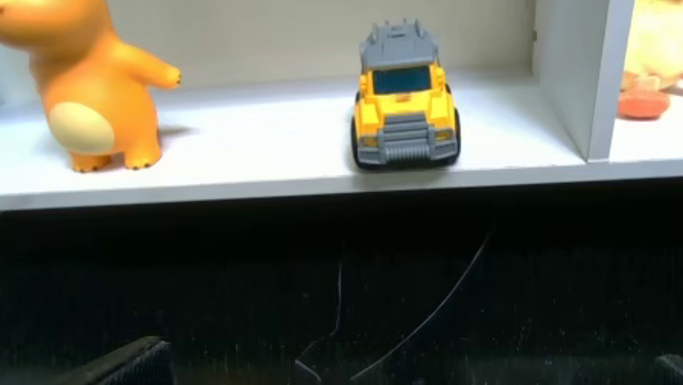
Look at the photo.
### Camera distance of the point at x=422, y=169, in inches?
About 11.3 in from the camera.

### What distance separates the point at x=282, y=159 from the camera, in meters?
Roughly 0.331 m from the viewpoint.

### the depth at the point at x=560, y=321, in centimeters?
Depth: 29.3 cm.

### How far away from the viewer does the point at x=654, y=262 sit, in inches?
Estimated at 12.8 in.

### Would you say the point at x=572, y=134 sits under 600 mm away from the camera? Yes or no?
Yes

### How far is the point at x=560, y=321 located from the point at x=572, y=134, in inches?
It comes to 4.6 in.

